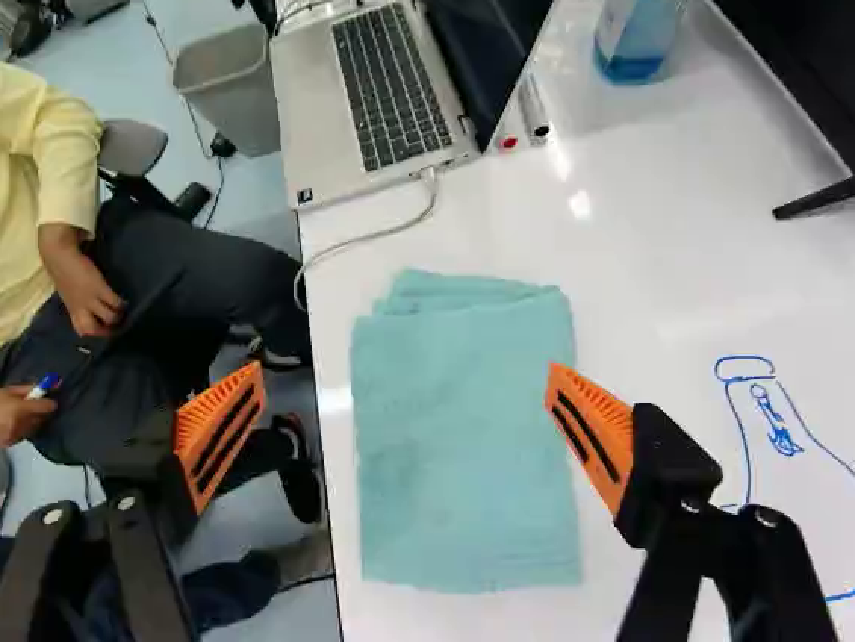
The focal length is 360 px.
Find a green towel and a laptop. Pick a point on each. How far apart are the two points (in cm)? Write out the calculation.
Green towel: at (463, 464), depth ≈ 27.8 cm
Laptop: at (395, 88), depth ≈ 45.2 cm
Gap in the image plane ≈ 39.0 cm
Depth gap = 45.2 − 27.8 = 17.4 cm
Distance = √(gap in the image plane² + depth gap²) = √(39.0² + 17.4²) = 42.7 cm
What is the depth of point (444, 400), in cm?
29.6
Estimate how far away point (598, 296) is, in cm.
32.4
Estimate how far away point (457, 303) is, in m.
0.33
